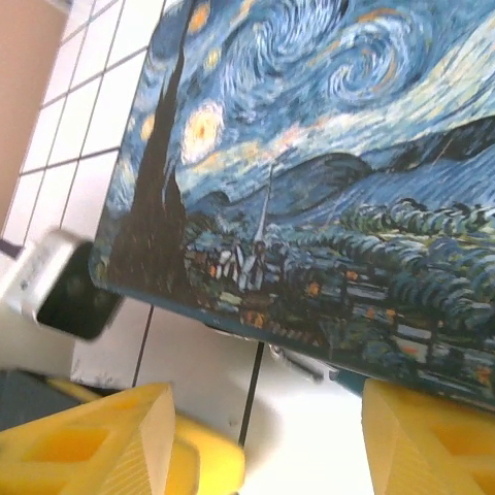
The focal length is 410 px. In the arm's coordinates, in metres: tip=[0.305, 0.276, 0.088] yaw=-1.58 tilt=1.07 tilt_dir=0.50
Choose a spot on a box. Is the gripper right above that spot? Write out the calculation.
Box: at (362, 186)
Where the gripper would land: (271, 402)
Gap right in the picture ≈ 0.031 m
Gap up in the picture ≈ 0.044 m
Picture right, in the arm's axes = (cos(yaw), sin(yaw)) = (cos(-1.58), sin(-1.58)) = (-0.009, -1.000)
Picture up, in the arm's axes = (-sin(yaw), cos(yaw)) = (1.000, -0.009)
Move = gap right · picture right + gap up · picture up = 0.031 · (-0.009, -1.000) + 0.044 · (1.000, -0.009) = (0.044, -0.031) m
Target = tip + move = (0.305, 0.276) + (0.044, -0.031) = (0.349, 0.245) m
Length of the move = √(0.044² + (-0.031)²) = 0.054 m
Lined up (within 0.02 m)? 0.054 ≥ 0.02, so no
